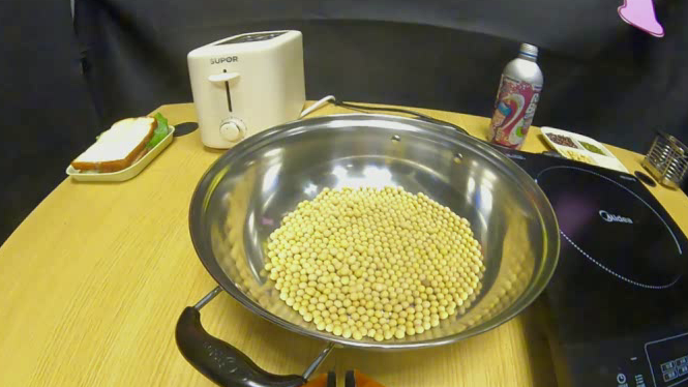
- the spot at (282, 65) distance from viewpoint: 384 mm
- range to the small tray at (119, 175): 350 mm
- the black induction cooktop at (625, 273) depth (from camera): 188 mm
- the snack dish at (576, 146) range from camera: 459 mm
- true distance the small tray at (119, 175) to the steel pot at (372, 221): 321 mm
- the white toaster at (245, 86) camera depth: 362 mm
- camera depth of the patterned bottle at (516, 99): 404 mm
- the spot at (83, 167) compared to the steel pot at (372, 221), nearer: the steel pot at (372, 221)
